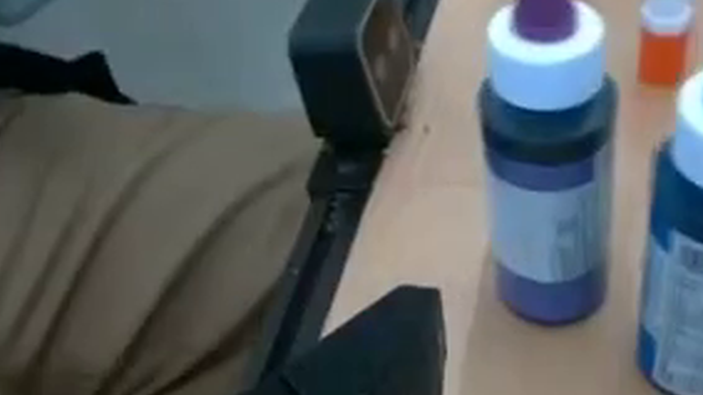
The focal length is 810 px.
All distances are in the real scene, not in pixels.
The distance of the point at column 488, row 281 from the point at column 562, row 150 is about 0.078 m.
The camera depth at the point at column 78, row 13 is 2.076 m.
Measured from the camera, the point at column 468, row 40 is 0.341 m away.
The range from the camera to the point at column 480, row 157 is 0.291 m.
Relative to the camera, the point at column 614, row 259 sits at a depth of 0.248 m.
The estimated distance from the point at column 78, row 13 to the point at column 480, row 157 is 1.957 m.
